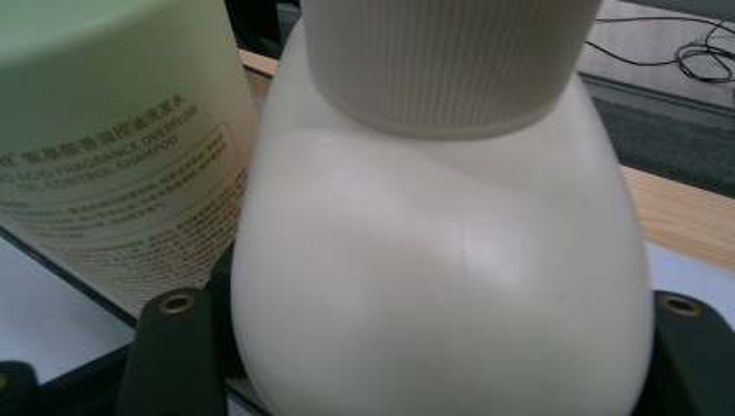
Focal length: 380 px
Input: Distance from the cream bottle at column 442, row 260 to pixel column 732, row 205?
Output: Around 35.4 cm.
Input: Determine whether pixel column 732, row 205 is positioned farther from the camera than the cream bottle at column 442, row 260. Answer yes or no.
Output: Yes.
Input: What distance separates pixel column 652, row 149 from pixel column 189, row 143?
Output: Around 143.2 cm.
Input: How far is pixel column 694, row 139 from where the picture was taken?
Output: Around 118.2 cm.
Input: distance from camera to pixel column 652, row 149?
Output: Around 116.4 cm.
